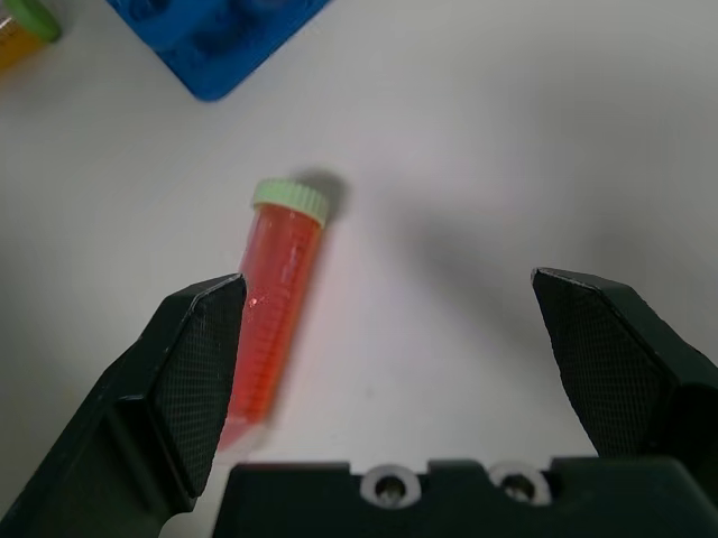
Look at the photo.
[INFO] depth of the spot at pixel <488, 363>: 16.7 cm.
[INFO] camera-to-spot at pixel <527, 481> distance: 5.4 cm.
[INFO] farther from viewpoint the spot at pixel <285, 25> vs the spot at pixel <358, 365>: The spot at pixel <285, 25>.
